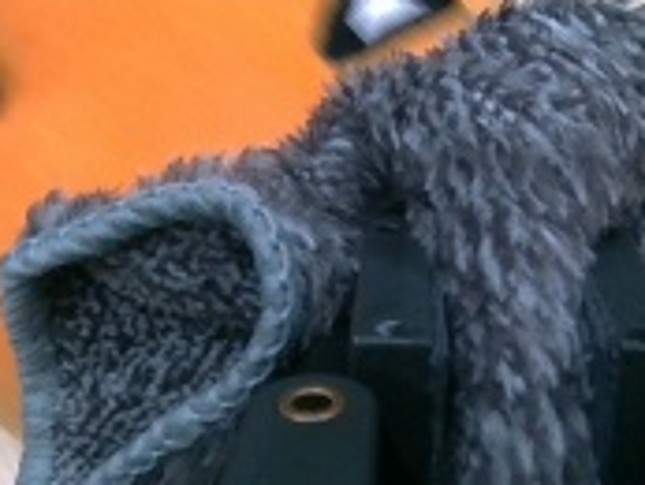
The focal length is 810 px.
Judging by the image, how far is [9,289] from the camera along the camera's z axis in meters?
0.096

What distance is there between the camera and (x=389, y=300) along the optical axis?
75 millimetres

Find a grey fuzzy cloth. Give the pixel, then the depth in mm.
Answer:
[497, 124], 79 mm

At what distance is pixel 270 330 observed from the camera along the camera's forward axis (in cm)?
8.3

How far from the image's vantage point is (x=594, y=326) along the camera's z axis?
2.89 inches

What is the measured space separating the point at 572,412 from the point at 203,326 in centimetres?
4.0

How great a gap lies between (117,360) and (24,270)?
1.5 cm

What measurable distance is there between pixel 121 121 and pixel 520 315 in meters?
0.068

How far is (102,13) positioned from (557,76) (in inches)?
3.45

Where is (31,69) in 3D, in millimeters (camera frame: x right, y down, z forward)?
(-48, -29, 139)

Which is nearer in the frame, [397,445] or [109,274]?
[397,445]

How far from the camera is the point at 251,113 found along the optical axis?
11.6cm

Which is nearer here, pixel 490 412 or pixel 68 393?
pixel 490 412

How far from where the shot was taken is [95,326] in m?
0.095

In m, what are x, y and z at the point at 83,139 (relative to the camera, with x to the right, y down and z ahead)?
(-0.033, -0.014, 0.117)

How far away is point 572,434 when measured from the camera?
0.072 metres

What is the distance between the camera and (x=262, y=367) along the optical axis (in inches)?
3.28
